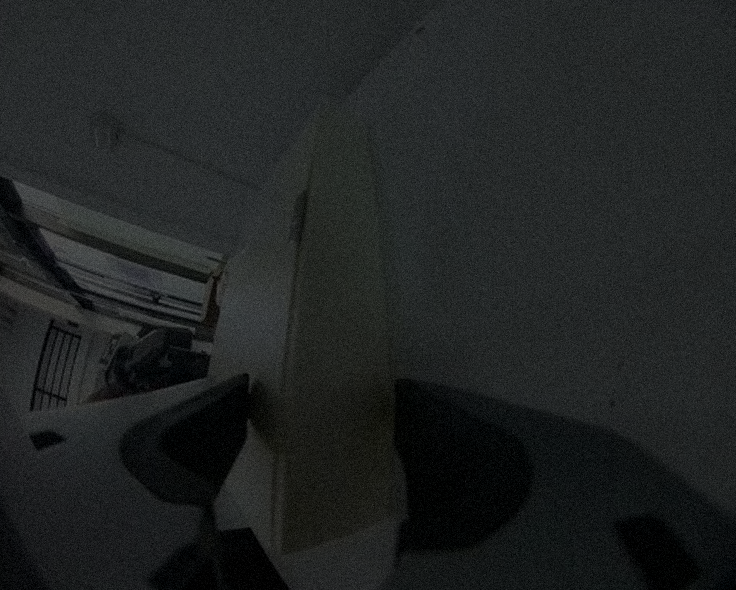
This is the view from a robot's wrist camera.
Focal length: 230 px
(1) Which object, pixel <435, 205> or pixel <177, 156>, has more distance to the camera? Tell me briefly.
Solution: That would be pixel <177, 156>.
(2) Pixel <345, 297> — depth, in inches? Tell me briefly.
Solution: Depth: 4.4 inches.
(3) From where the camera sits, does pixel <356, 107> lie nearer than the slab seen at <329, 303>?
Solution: no
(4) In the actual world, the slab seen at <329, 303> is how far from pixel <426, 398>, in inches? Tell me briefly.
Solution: Estimated: 2.2 inches.
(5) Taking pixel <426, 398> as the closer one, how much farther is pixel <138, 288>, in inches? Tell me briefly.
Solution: Estimated 57.7 inches.
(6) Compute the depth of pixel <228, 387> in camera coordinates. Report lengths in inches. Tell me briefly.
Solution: About 3.1 inches.
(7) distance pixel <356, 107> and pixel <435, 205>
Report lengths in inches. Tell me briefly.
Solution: Just about 9.0 inches.
